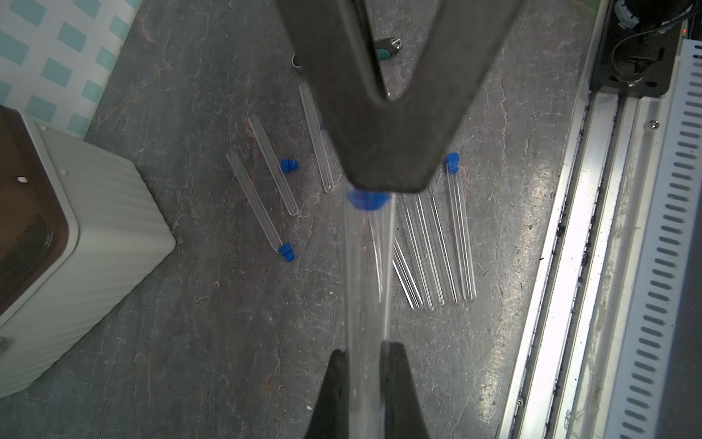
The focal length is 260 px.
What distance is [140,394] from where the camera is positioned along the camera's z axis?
14.63 inches

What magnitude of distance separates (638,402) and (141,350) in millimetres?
585

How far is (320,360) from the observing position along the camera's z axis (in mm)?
321

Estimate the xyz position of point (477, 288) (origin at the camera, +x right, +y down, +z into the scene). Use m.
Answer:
(0.143, 0.073, 0.291)

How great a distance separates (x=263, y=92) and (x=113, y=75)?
11.62 inches

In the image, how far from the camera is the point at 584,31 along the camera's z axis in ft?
0.992

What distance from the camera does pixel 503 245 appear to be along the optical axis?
291 mm

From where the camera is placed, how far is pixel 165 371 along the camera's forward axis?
0.368m

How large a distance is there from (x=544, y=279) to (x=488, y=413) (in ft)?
0.482

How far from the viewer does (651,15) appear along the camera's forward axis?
26.6cm

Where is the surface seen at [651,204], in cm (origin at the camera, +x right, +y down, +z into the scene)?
(31.6, -1.4, 26.1)

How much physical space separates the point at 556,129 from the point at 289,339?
39.7cm

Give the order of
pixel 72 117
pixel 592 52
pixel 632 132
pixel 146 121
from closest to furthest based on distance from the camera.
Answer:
pixel 632 132 → pixel 592 52 → pixel 146 121 → pixel 72 117

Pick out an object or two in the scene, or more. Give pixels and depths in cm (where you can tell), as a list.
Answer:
- grey desk (186,315): 37.2 cm
- thin clear test tube (366,275)

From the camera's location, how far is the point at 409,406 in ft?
0.222

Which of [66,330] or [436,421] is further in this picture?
[66,330]

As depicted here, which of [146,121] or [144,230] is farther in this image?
[146,121]

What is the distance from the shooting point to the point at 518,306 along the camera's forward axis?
0.915ft
